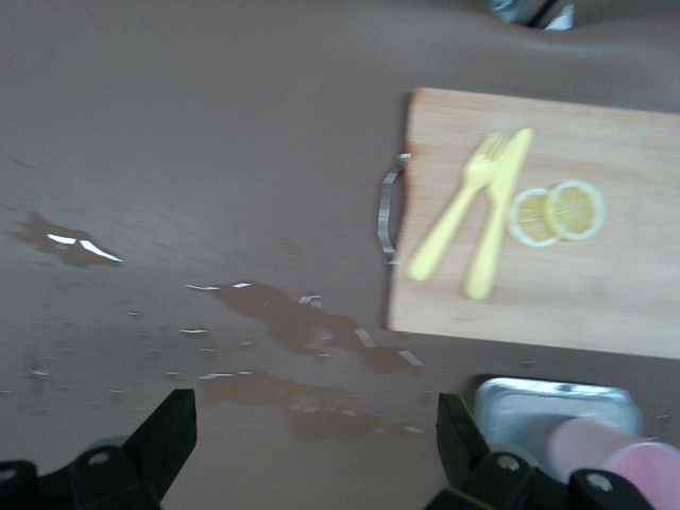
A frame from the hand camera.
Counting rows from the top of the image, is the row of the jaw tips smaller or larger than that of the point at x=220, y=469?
The row number is smaller for the jaw tips.
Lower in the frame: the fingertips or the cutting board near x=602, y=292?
The fingertips are lower in the frame.
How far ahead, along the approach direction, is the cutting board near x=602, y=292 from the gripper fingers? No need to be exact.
It's 24cm.
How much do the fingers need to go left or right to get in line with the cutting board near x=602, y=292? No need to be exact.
Approximately 26cm right.
